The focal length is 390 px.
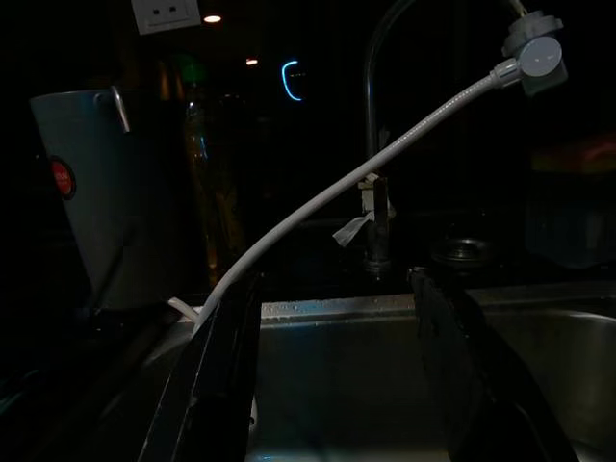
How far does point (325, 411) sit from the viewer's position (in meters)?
0.46

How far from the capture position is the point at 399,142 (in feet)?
1.15

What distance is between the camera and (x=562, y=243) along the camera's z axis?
0.44m

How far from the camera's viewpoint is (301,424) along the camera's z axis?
0.47m

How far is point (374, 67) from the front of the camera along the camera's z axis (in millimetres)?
412

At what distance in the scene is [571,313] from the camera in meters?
0.41

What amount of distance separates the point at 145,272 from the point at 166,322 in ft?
0.22

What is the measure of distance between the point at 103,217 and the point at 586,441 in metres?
0.57

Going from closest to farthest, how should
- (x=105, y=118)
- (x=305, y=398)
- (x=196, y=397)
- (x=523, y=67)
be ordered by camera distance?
(x=196, y=397)
(x=523, y=67)
(x=105, y=118)
(x=305, y=398)

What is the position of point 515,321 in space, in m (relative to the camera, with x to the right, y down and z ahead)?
(0.223, 0.111, 0.427)

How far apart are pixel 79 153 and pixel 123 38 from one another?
7.60 inches

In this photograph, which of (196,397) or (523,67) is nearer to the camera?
(196,397)

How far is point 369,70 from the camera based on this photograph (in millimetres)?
413

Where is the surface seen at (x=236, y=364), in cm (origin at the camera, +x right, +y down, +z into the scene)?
(-1.4, 2.6, 7.1)

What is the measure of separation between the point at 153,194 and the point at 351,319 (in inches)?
10.37

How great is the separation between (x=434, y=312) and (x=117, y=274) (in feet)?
1.38

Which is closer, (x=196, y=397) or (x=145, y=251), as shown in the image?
(x=196, y=397)

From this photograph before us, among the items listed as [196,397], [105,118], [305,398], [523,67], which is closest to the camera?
[196,397]

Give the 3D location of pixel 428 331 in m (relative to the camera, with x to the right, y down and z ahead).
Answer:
(0.028, 0.027, 0.095)

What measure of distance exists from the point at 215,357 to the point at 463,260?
44.8 centimetres

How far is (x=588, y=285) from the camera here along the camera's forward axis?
16.92 inches

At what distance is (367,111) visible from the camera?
43.6 cm

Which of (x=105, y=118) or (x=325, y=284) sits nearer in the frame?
(x=105, y=118)
